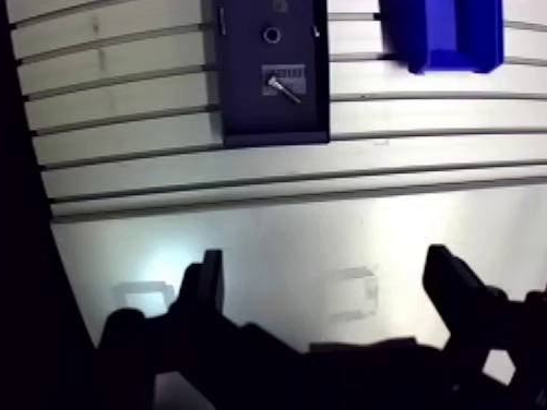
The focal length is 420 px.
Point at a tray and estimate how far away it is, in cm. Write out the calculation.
Position in the image: (249, 119)
Opposite edges: (218, 74), (327, 69)
Size in pixels = √((327 − 218)² + (74 − 69)²) = 109 px
True size ≈ 12.5 cm
Distance = focal length × true size / size in pixels = 420 × 12.5 / 109 = 48.2 cm
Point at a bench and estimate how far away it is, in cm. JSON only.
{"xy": [337, 208], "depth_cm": 53.8}
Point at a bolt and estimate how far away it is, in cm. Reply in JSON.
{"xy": [283, 88], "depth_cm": 46.8}
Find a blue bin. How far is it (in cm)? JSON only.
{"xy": [448, 45], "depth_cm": 45.1}
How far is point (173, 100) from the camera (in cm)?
48.8
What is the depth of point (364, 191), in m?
0.537
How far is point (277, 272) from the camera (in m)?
0.578
